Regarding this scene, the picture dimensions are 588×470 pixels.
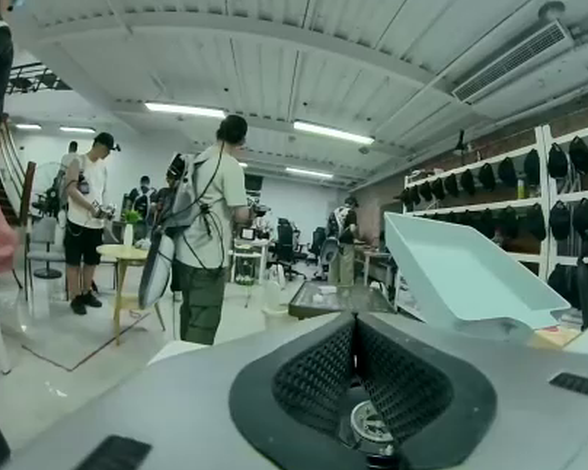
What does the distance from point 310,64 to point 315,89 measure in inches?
20.85

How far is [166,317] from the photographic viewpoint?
7.855ft

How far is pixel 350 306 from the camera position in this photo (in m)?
1.348

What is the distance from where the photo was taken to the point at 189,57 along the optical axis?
2.271 meters

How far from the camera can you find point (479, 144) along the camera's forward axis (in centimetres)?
212.8

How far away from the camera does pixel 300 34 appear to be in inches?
63.82

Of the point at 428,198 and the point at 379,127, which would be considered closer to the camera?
the point at 428,198

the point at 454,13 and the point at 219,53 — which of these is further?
the point at 219,53

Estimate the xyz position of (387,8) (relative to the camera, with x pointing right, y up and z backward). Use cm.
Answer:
(66.9, 192.8, -115.5)

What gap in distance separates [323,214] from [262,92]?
10.739ft

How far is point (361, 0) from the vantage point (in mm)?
1162

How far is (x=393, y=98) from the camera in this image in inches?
96.60

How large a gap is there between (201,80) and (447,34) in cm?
323.5

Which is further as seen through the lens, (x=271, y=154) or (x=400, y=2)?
(x=271, y=154)

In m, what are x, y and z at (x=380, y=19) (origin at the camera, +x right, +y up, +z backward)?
(0.656, 1.933, -1.301)

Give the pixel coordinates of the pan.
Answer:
(469, 275)

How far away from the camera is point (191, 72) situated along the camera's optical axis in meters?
2.585

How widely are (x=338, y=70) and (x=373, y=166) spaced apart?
3.321 meters
